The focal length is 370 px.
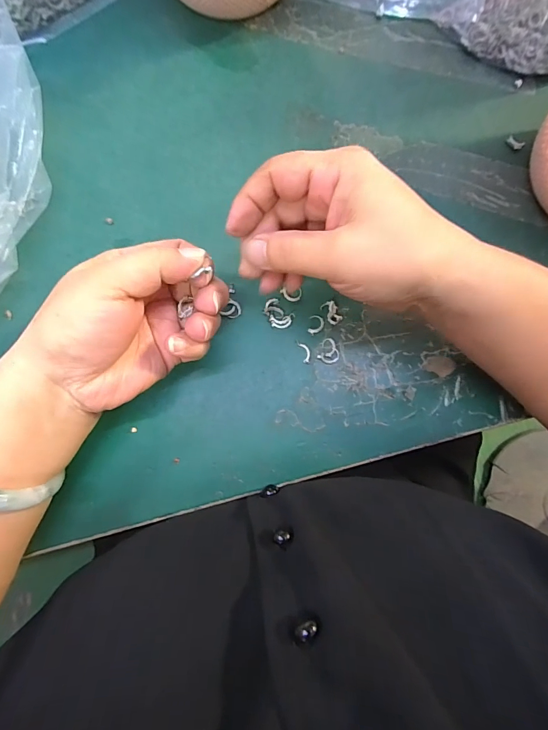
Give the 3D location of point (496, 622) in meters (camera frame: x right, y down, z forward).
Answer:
(0.089, 0.103, 0.146)

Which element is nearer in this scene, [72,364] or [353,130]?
[72,364]

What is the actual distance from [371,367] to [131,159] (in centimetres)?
23.2

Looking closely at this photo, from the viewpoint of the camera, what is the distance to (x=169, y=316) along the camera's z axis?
0.700 feet

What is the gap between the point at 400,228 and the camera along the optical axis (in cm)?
16.2

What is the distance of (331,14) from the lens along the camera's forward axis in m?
0.296

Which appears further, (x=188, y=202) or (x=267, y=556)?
(x=188, y=202)

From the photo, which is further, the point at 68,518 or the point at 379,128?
the point at 379,128

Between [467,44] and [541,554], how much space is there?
0.361 metres

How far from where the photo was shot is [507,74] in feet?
0.945

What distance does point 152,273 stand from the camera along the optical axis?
0.585 ft

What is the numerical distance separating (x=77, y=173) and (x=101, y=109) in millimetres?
56

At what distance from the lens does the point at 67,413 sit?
0.609 feet

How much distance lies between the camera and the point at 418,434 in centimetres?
24.5

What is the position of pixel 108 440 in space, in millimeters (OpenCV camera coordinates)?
(-107, 49, 237)

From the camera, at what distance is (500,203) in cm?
27.4

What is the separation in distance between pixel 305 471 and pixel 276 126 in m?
0.259

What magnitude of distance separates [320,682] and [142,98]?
1.208 ft

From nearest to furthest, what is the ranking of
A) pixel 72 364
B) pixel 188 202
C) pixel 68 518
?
pixel 72 364
pixel 68 518
pixel 188 202

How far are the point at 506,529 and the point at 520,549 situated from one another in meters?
0.013

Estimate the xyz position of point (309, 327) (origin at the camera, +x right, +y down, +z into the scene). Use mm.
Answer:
(24, -26, 253)

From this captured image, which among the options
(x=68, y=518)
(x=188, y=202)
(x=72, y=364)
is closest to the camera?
(x=72, y=364)

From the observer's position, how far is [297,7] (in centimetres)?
29.6
